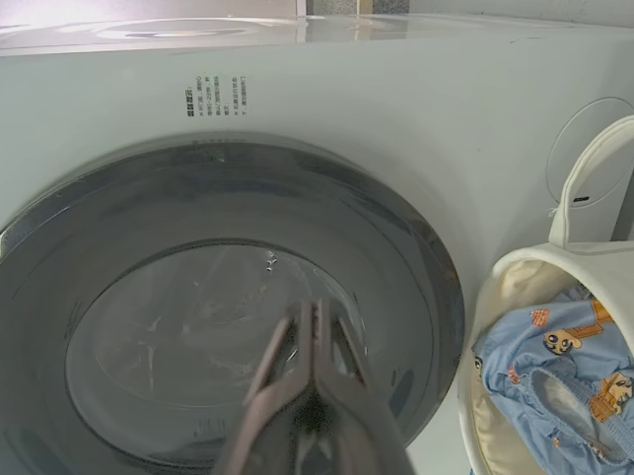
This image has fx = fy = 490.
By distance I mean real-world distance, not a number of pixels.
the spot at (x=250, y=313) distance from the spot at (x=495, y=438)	324 millimetres.
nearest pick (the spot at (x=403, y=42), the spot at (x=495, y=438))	The spot at (x=403, y=42).
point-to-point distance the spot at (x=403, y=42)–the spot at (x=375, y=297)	235 millimetres.
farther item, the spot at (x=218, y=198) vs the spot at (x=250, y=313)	The spot at (x=250, y=313).
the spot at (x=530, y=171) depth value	487 millimetres.
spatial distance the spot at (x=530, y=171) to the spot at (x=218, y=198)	309 millimetres.
